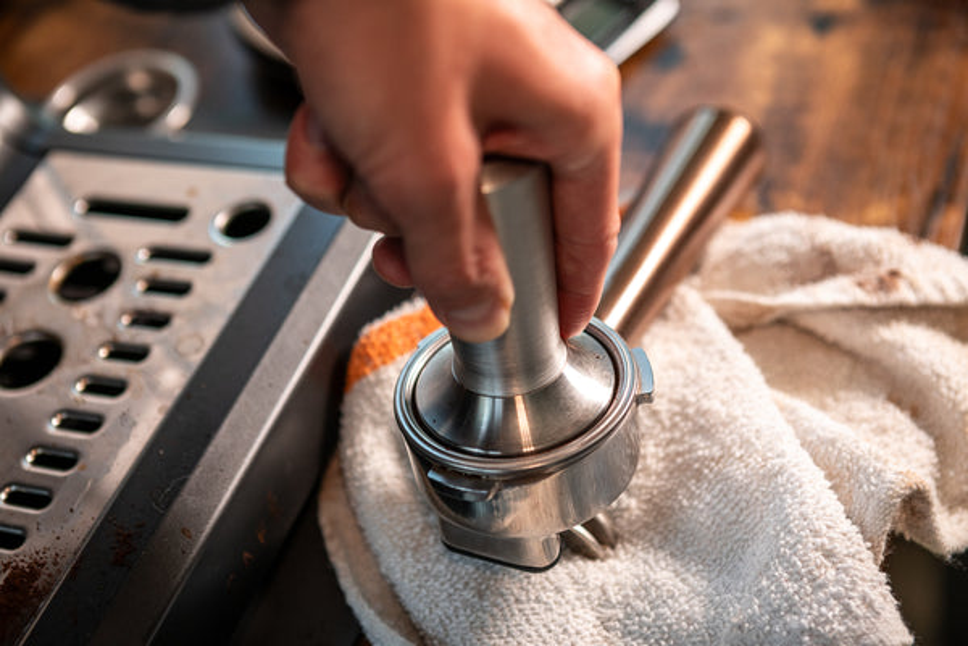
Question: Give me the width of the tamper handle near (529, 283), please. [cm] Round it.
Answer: 3

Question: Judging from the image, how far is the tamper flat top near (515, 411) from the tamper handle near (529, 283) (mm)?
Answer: 50

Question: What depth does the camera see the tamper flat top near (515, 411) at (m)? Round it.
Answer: 0.35

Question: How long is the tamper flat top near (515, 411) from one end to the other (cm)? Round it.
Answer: 5

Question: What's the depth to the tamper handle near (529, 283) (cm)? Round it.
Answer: 31

